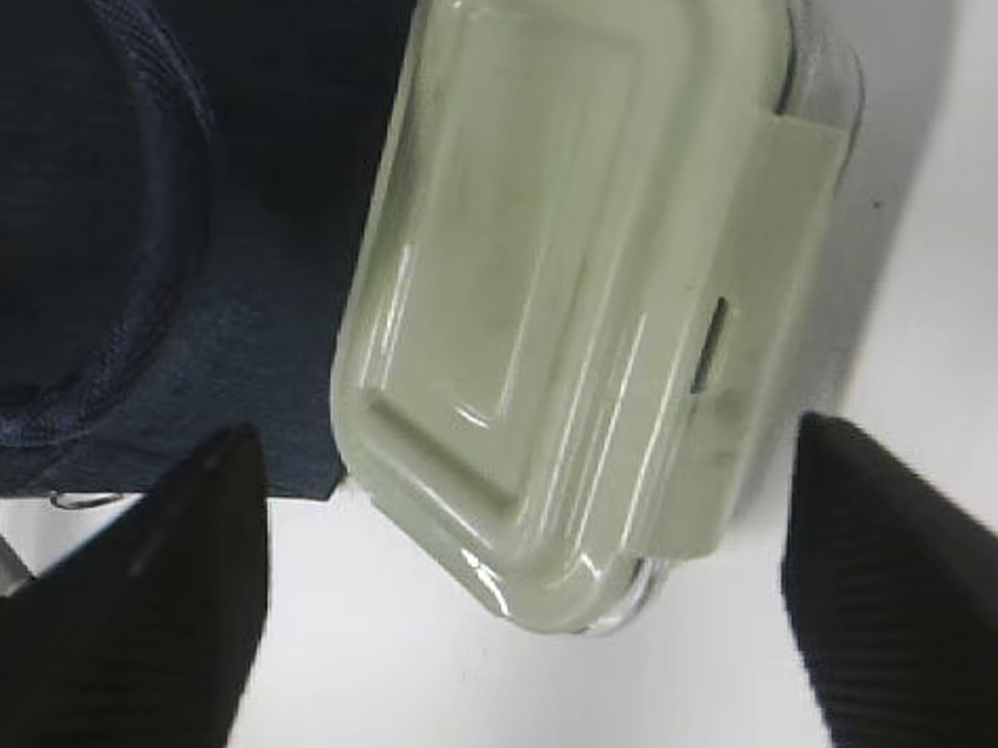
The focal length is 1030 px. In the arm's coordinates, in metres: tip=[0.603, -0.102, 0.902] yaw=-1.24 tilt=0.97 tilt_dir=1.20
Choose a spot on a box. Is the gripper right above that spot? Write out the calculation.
Box: at (573, 228)
Where the gripper would land: (977, 456)
Error right in the image ≈ -0.043 m
Error up in the image ≈ 0.043 m
Image right, in the arm's axes = (cos(yaw), sin(yaw)) = (cos(-1.24), sin(-1.24)) = (0.325, -0.946)
Image up, in the arm's axes = (-sin(yaw), cos(yaw)) = (0.946, 0.325)
Move = error right · image right + error up · image up = -0.043 · (0.325, -0.946) + 0.043 · (0.946, 0.325) = (0.027, 0.055) m
New position = tip + move = (0.603, -0.102) + (0.027, 0.055) = (0.630, -0.047) m
Distance to move = √(0.027² + 0.055²) = 0.061 m
Lined up (within 0.02 m)? 0.061 ≥ 0.02, so no
